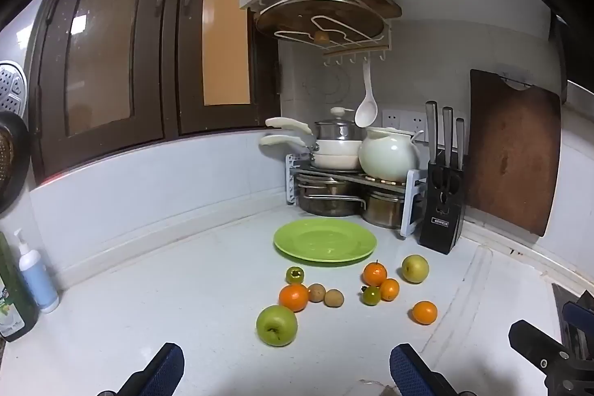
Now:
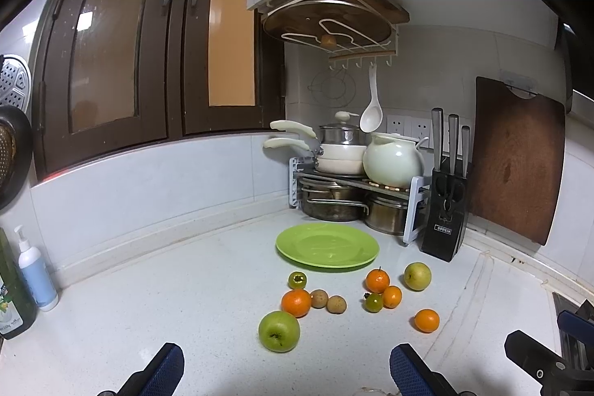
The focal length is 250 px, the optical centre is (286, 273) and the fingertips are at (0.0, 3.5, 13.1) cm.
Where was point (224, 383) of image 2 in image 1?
[222, 378]
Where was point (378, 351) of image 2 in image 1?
[376, 343]
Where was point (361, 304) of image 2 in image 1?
[358, 298]
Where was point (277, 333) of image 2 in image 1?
[275, 327]
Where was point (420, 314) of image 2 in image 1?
[418, 307]
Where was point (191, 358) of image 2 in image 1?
[189, 355]
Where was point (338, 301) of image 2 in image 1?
[336, 295]
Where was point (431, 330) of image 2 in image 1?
[429, 321]
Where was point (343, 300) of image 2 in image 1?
[340, 293]
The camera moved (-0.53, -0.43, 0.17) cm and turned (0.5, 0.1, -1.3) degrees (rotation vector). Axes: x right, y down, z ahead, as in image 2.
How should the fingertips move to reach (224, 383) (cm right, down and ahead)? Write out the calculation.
Same point in image 1: (222, 378)
Lens distortion: too large to triangulate
Estimated depth ≈ 25.4 cm
Right of the camera ≈ -7.0 cm
Down from the camera ≈ 12.2 cm
Offset = (right, down, depth) - fingertips = (-7.0, 12.2, 25.4) - (0.0, 3.5, 13.1) = (-7.0, 8.7, 12.3) cm
If I closed now, would that point be between the fingertips? no
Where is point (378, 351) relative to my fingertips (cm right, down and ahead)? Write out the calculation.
Same point in image 1: (376, 343)
Lens distortion: small
With the camera's turn undone = (376, 343) rotated by (-0.5, -0.1, 1.3) degrees = (374, 347)
Parallax in x = 374 - 378 = -4 px, too small to triangulate
Estimated depth ≈ 28.9 cm
Right of the camera ≈ 11.5 cm
Down from the camera ≈ 9.8 cm
Offset = (right, down, depth) - fingertips = (11.5, 9.8, 28.9) - (0.0, 3.5, 13.1) = (11.5, 6.3, 15.8) cm
If I closed now, would that point be between the fingertips? no
